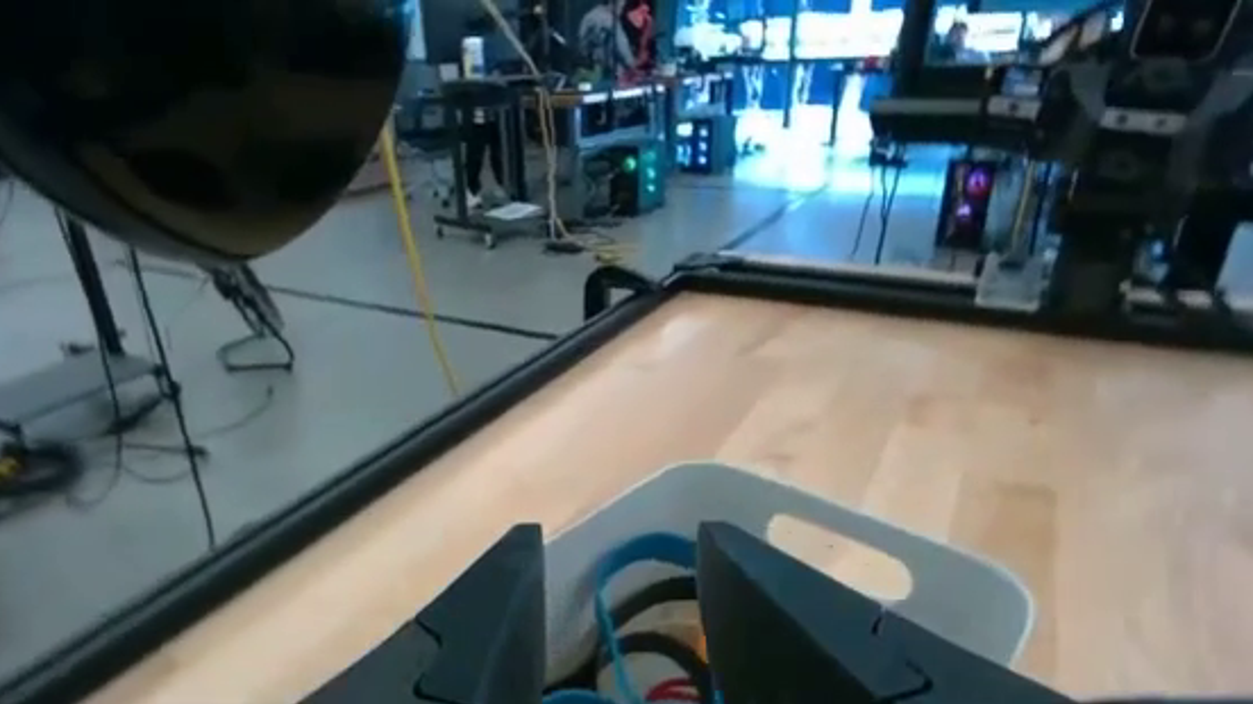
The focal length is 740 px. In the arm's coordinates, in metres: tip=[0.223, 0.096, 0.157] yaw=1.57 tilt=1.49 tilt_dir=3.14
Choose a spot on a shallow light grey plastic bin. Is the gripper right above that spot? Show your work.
Shallow light grey plastic bin: pixel (968, 602)
Where the gripper would land: below the picture
Gap right in the picture ≈ 0.128 m
Gap up in the picture ≈ 0.104 m
Picture right, in the arm's axes = (cos(yaw), sin(yaw)) = (cos(1.57), sin(1.57)) = (0.001, 1.000)
Picture up, in the arm's axes = (-sin(yaw), cos(yaw)) = (-1.000, 0.001)
Move = gap right × picture right + gap up × picture up = 0.128 × (0.001, 1.000) + 0.104 × (-1.000, 0.001) = (-0.104, 0.128) m
Goal = tip + move = (0.223, 0.096) + (-0.104, 0.128) = (0.119, 0.224) m
Distance to move = √((-0.104)² + 0.128²) = 0.165 m
Lined up (within 0.02 m)? 0.165 ≥ 0.02, so no
